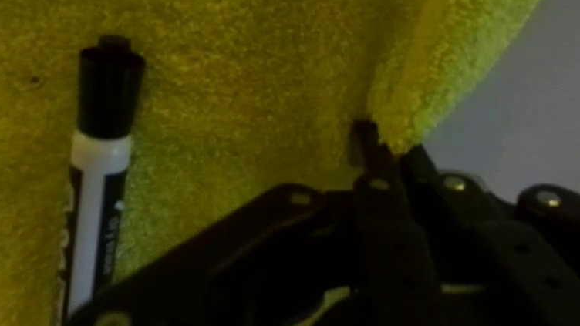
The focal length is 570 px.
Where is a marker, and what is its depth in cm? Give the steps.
Location: (112, 67)
Edge pixels: (68, 188), (124, 194)
Size in pixels = √((124 - 68)² + (194 - 188)²) = 56 px
Actual size ≈ 1.6 cm
Distance from the camera = focal length × actual size / size in pixels = 570 × 1.6 / 56 = 16.3 cm
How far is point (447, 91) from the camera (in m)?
0.144
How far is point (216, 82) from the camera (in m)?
0.170
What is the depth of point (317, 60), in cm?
16.5
